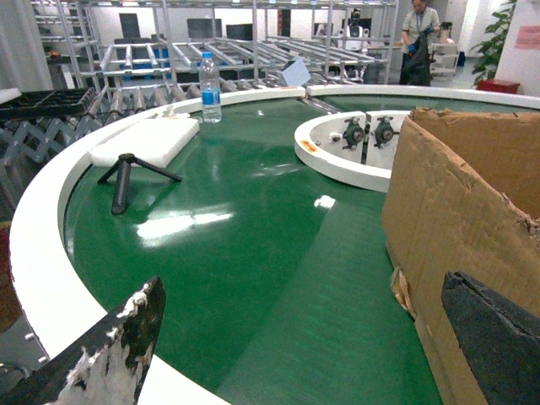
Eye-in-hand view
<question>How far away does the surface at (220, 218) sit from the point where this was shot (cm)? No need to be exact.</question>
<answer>59 cm</answer>
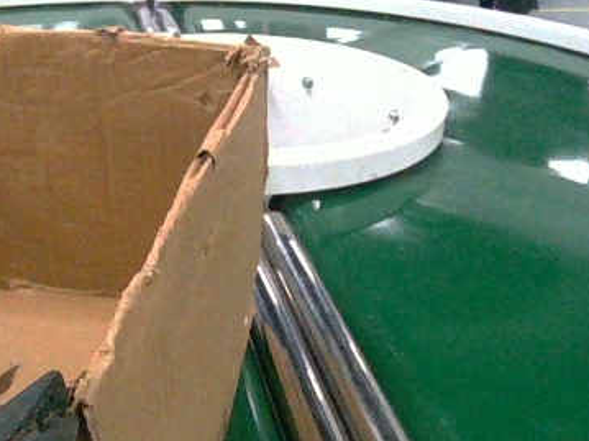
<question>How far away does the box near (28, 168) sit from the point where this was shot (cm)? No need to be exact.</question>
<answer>44 cm</answer>
